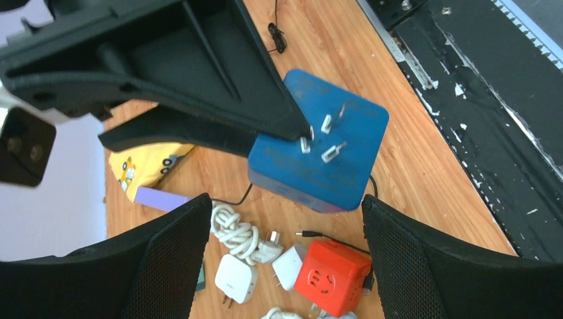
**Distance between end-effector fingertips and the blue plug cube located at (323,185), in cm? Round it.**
2

